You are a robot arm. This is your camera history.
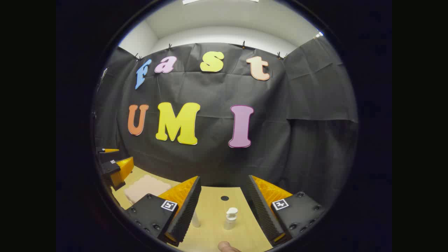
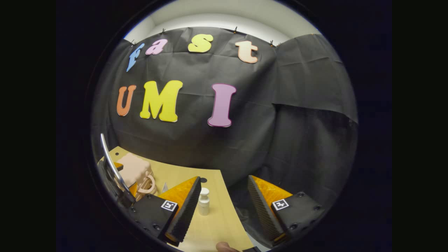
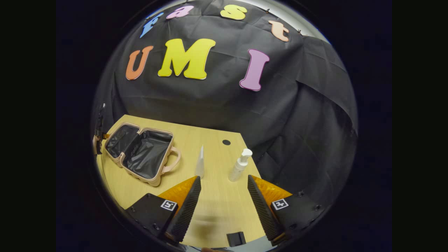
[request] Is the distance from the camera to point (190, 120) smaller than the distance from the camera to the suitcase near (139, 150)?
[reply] No.
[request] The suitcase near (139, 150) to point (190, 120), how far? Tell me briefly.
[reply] Approximately 17.8 inches.
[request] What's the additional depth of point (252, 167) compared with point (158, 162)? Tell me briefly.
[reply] Around 7.7 inches, I think.
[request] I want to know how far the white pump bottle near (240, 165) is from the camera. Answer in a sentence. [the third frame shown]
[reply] The depth is 16.4 inches.
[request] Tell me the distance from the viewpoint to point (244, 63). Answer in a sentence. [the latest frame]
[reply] I'd estimate 23.9 inches.
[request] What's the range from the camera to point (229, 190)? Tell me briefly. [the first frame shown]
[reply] 31.3 inches, roughly.
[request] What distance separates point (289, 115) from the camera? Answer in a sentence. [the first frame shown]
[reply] The camera is 33.1 inches from point (289, 115).
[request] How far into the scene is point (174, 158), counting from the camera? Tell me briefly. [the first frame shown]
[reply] 31.0 inches from the camera.
